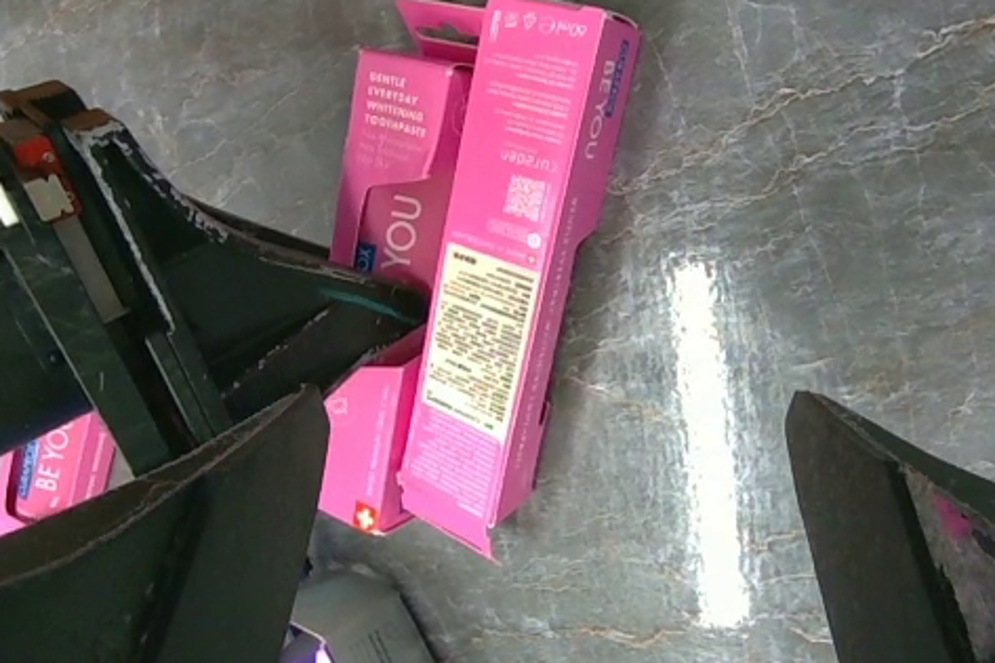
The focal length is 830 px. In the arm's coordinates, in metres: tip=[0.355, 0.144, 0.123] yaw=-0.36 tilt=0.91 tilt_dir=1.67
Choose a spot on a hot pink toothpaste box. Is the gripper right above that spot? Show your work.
Hot pink toothpaste box: pixel (409, 102)
Spot straight below the gripper: (740, 341)
Gap right in the picture ≈ -0.094 m
Gap up in the picture ≈ 0.073 m
Picture right, in the arm's axes = (cos(yaw), sin(yaw)) = (cos(-0.36), sin(-0.36)) = (0.936, -0.352)
Picture up, in the arm's axes = (-sin(yaw), cos(yaw)) = (0.352, 0.936)
Move = gap right × picture right + gap up × picture up = -0.094 × (0.936, -0.352) + 0.073 × (0.352, 0.936) = (-0.062, 0.101) m
New position = tip + move = (0.355, 0.144) + (-0.062, 0.101) = (0.293, 0.245) m
Length of the move = √((-0.062)² + 0.101²) = 0.119 m
Lined up (within 0.02 m)? 0.119 ≥ 0.02, so no
